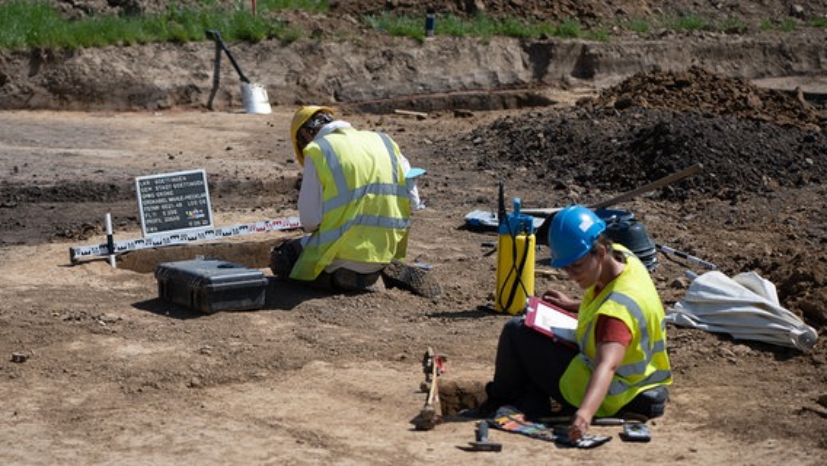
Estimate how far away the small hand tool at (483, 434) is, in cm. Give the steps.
Edge pixels: (469, 444), (502, 444)
Physical span across the view ≈ 16.4 cm
Span in pixels = 502 - 469 = 33 px
Focal length ≈ 2120 px
Depth = focal length × physical span / span in pixels = 2120 × 16.4 / 33 = 1053.6 cm
